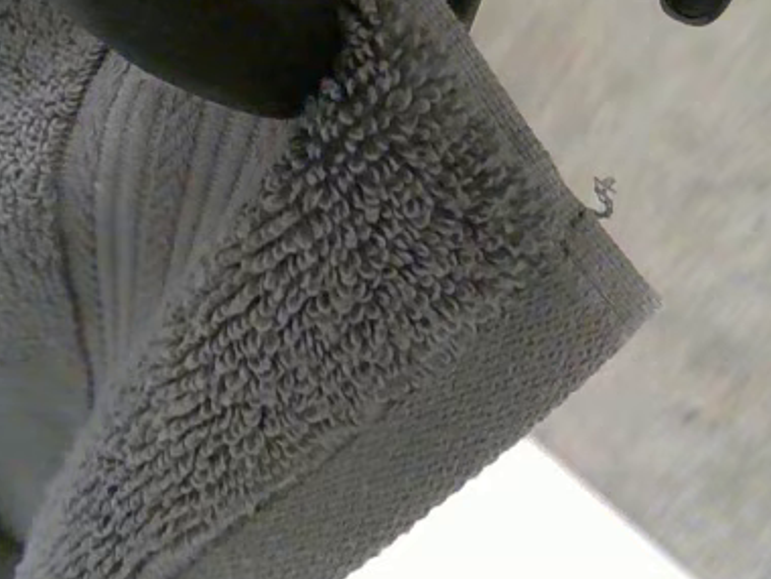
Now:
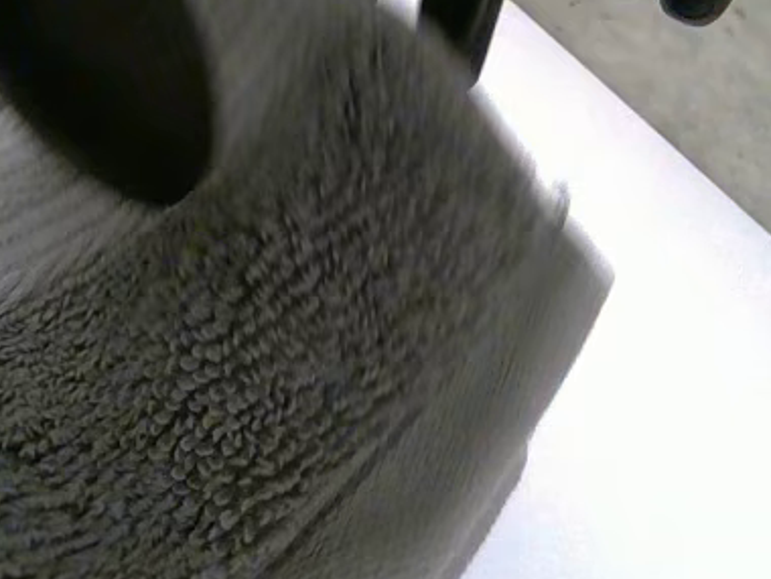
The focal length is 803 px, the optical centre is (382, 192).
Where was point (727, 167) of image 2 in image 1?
[562, 447]
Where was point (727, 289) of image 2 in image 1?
[558, 556]
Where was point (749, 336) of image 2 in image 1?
out of view
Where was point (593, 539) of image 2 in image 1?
out of view
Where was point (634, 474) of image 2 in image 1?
out of view
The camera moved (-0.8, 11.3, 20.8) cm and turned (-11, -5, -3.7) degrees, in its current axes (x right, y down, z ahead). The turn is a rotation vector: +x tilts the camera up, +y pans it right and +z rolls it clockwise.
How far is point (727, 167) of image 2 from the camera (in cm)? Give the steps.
Same point in image 1: (562, 447)
Lens distortion: small
Without the rotation = (562, 447) rotated by (11, 5, 3.7) degrees = (616, 302)
Shift in y = 302 - 167 = 135 px
Pixels from centre = 302 - 192 = 110 px
Depth = (focal length * move down - pixels from centre * move ahead) / shift = (803 * 11.3 - 110 * 20.8) / 135 = (9073.9 - 2288) / 135 = 6785.9 / 135 = 50.3 cm
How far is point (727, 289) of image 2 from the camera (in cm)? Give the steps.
Same point in image 1: (558, 556)
Lens distortion: small
Without the rotation = (558, 556) rotated by (11, 5, 3.7) degrees = (601, 401)
Shift in x = 601 - 727 = -126 px
Pixels from centre = 601 - 382 = 219 px
Depth = (focal length * move right - pixels from centre * move ahead) / shift = (803 * (-0.8) - 219 * 20.8) / (-126) = (-642.4 - 4555.2) / (-126) = -5197.6 / (-126) = 41.3 cm
